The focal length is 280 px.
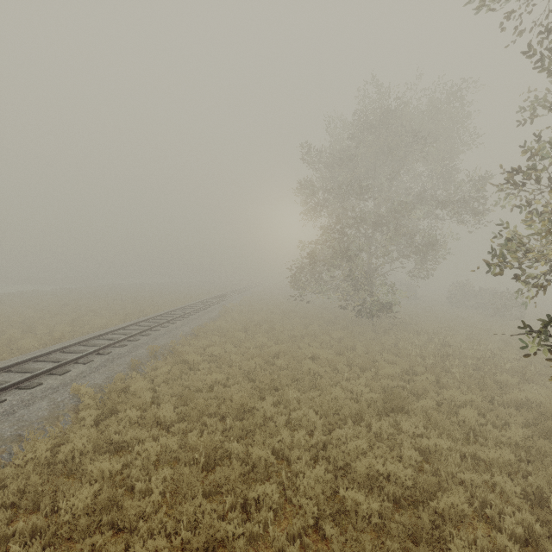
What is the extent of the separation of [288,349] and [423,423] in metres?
7.64

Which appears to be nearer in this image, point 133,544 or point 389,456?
point 133,544

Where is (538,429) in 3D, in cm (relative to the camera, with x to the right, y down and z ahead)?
(715, 419, 752)

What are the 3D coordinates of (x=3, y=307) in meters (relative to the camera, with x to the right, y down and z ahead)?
(-23.57, 2.72, 23.83)

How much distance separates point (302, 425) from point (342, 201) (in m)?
16.1

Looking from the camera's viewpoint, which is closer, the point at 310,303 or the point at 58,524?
the point at 58,524

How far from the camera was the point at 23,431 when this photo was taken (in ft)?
21.1

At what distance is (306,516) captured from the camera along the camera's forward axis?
454cm

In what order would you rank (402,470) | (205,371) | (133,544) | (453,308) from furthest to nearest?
(453,308), (205,371), (402,470), (133,544)

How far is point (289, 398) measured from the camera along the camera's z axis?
870 cm

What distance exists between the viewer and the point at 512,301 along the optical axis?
25.1 m

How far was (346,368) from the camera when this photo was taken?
11.4 meters

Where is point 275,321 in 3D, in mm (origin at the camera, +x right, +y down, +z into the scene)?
(-34, 3548, 21625)

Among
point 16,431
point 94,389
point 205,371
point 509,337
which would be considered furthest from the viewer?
point 509,337

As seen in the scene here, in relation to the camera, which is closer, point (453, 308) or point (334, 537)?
point (334, 537)

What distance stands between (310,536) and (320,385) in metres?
5.41

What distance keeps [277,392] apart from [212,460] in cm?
348

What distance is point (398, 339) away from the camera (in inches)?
632

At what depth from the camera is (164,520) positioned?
14.9ft

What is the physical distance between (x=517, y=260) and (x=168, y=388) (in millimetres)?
10442

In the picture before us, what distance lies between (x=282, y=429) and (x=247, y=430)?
1.06 metres

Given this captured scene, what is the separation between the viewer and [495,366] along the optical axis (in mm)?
11625

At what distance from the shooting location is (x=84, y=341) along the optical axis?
1283 centimetres
